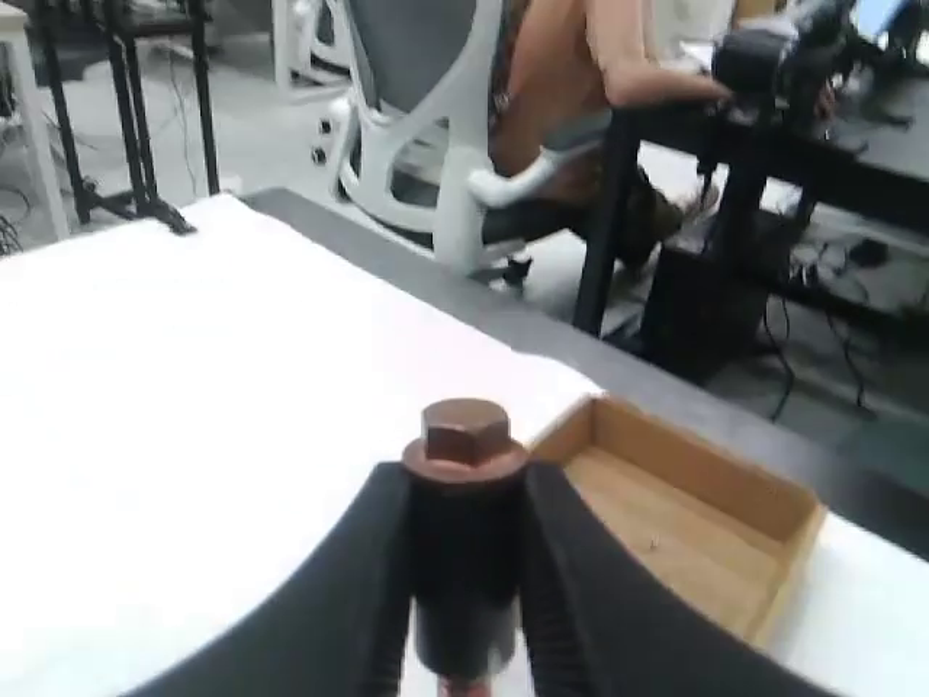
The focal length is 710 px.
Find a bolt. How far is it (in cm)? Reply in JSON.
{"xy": [466, 431], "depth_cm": 10.8}
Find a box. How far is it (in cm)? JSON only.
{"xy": [723, 530], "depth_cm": 43.0}
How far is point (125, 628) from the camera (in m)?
0.350
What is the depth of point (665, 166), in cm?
228.7
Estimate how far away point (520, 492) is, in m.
0.108
